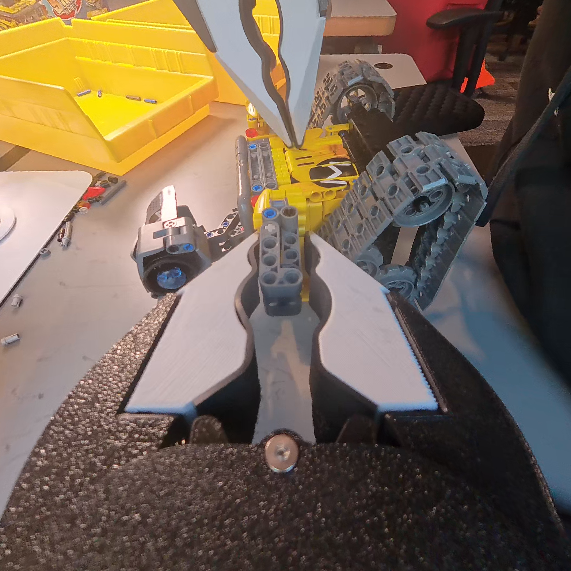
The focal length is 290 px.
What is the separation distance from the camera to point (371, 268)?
0.522 ft

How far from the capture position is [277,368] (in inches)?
8.10

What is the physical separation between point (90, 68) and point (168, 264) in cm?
54.2

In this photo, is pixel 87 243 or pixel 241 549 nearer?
pixel 241 549

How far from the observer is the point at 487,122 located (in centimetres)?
178.4

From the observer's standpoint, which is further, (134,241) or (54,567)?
(134,241)

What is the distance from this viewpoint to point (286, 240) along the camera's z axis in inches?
4.82

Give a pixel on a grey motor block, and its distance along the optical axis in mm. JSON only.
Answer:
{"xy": [167, 253], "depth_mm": 166}

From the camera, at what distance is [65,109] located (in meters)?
0.286

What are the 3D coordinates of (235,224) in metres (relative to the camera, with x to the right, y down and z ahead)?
(-0.037, -0.046, 0.219)

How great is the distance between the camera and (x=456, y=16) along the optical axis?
73.9 cm

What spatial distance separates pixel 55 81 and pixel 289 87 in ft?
1.771

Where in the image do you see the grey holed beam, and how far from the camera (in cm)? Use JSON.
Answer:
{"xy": [280, 257], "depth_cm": 11.0}

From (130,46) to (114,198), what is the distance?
0.926 feet

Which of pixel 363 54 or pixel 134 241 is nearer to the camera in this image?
pixel 134 241

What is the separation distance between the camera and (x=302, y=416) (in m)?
0.187

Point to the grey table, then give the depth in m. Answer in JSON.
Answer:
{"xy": [65, 299], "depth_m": 0.248}

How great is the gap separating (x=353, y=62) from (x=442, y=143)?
11.5cm

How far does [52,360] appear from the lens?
0.216 metres

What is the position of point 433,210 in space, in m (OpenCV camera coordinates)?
(0.068, -0.035, 0.132)
